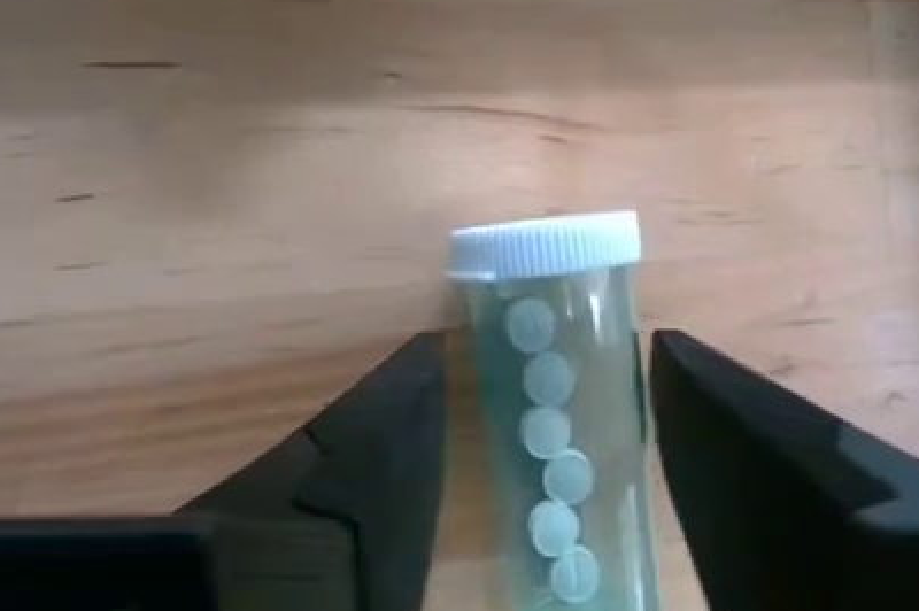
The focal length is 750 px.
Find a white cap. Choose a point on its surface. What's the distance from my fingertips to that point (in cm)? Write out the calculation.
Where the fingertips would meet: at (562, 358), depth ≈ 10.9 cm
White cap: at (538, 246), depth ≈ 10.1 cm
Ahead = object depth − fingertip depth = 10.1 − 10.9 = -0.8 cm
Right of the fingertips ≈ -0.4 cm
Down from the fingertips ≈ -1.6 cm
Straight-line distance = √(ahead² + right² + down²) = √((-0.8)² + (-0.4)² + (-1.6)²) = 1.8 cm
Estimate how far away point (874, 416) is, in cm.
13.2
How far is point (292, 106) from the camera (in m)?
0.113
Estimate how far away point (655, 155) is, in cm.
12.5
